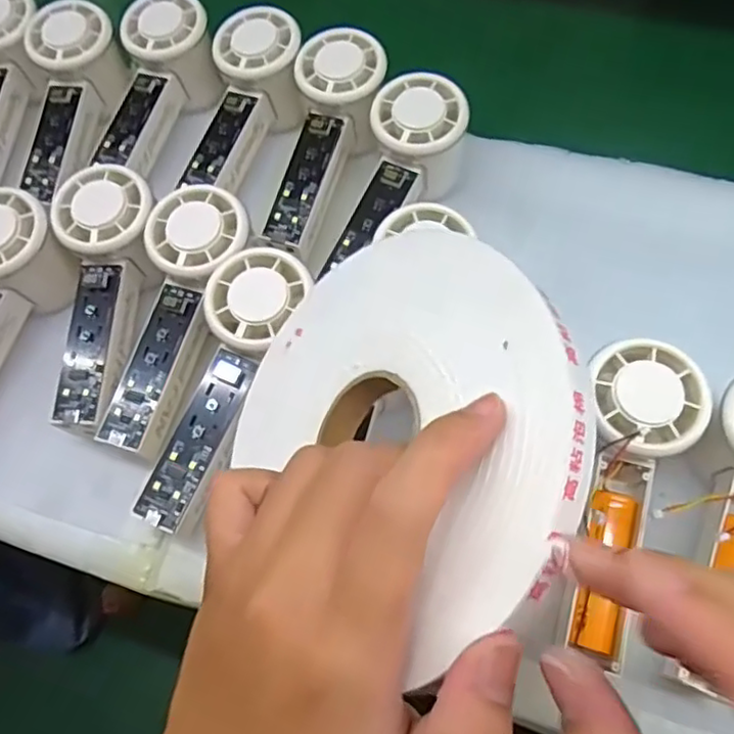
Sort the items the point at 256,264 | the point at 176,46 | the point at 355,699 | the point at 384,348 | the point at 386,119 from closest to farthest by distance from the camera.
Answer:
1. the point at 355,699
2. the point at 384,348
3. the point at 256,264
4. the point at 386,119
5. the point at 176,46

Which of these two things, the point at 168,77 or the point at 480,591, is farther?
the point at 168,77

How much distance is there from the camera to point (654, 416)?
29.5 cm

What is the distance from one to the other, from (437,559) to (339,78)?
325 mm

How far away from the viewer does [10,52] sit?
1.481 ft

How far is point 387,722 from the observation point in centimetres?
16.2

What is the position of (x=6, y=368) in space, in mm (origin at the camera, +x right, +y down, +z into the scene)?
(-215, 1, 387)

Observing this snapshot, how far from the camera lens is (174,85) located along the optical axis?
1.447ft

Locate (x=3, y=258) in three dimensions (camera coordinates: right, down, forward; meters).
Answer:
(-0.200, -0.060, 0.356)

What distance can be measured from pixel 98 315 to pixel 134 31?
0.21 m

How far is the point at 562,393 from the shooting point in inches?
6.62

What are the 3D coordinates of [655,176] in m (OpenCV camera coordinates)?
(0.191, -0.126, 0.429)

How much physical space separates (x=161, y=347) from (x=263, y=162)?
17.2cm

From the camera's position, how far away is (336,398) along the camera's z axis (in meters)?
0.23

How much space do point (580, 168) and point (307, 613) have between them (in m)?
0.37

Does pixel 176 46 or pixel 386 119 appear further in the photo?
pixel 176 46

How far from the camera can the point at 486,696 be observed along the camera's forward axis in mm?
155

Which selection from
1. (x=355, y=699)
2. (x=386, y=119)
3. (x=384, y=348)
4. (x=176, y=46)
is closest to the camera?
(x=355, y=699)

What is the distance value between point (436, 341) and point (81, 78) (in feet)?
1.21

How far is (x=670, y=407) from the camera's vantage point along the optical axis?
29.6 centimetres

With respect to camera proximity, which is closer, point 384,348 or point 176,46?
point 384,348

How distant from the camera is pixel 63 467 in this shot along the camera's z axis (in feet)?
1.19

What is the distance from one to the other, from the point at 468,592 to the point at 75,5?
18.45 inches
